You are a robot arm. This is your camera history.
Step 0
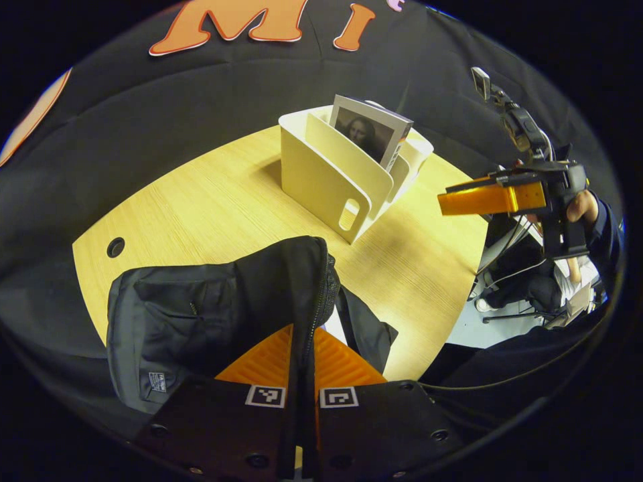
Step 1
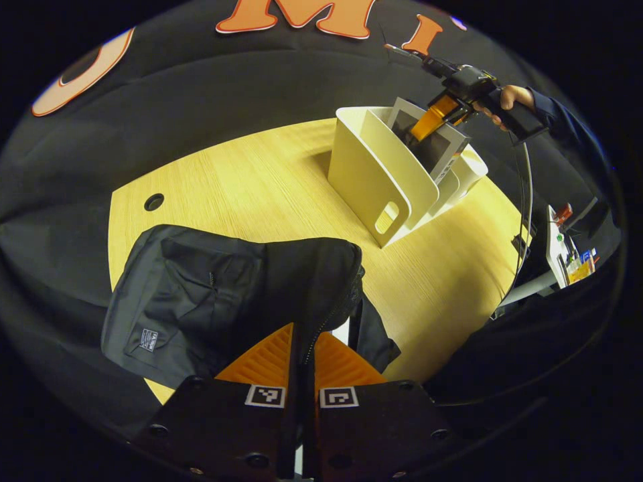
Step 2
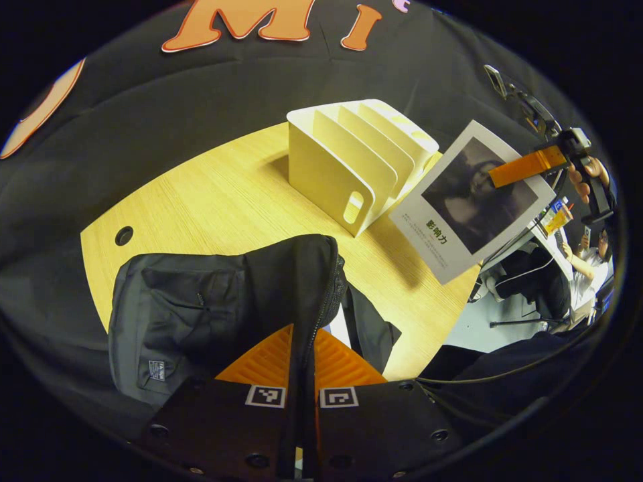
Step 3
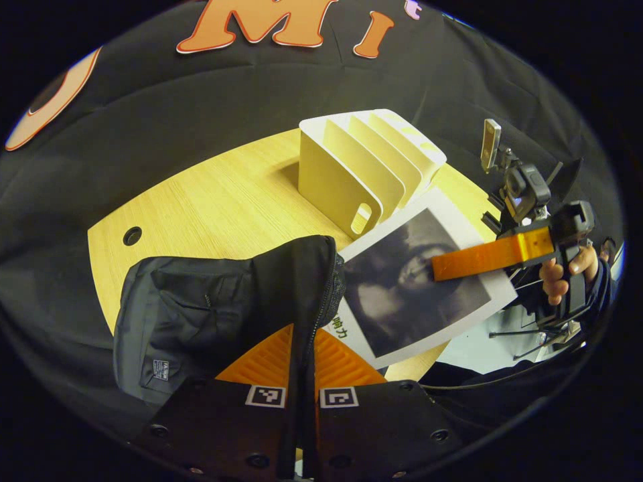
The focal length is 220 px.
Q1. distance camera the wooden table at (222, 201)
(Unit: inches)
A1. 17.7 inches

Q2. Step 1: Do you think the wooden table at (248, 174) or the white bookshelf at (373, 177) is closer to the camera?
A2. The white bookshelf

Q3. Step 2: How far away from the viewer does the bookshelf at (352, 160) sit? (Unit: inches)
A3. 15.8 inches

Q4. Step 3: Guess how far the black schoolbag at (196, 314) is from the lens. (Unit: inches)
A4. 10.3 inches

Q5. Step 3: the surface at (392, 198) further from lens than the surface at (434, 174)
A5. No

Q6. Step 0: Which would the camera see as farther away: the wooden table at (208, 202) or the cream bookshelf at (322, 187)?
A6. The wooden table

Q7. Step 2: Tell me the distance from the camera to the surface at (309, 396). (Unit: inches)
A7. 2.6 inches

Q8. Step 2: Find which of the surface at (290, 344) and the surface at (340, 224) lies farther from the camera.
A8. The surface at (340, 224)

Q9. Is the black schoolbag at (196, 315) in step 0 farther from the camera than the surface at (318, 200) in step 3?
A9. No

